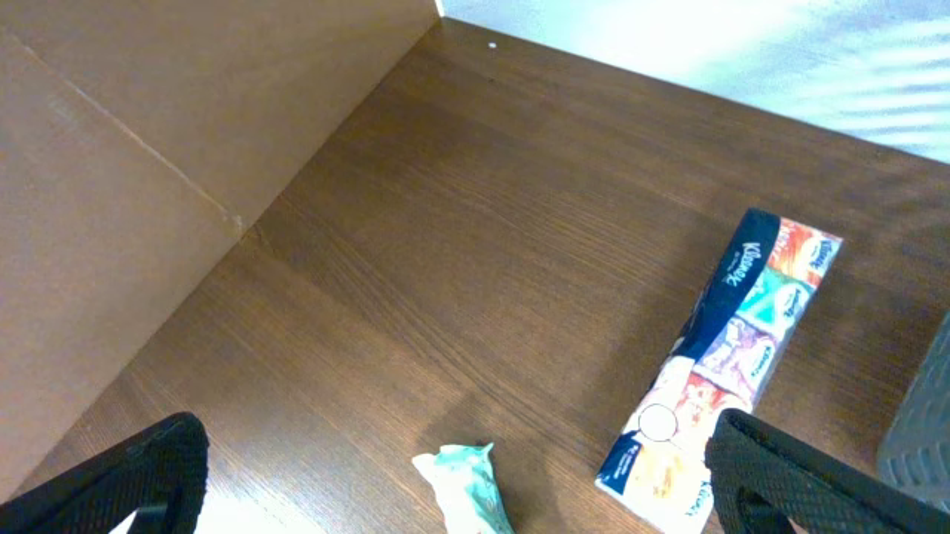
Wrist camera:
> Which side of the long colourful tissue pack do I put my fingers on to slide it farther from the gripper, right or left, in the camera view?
left
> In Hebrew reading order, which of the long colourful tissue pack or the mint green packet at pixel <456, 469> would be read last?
the mint green packet
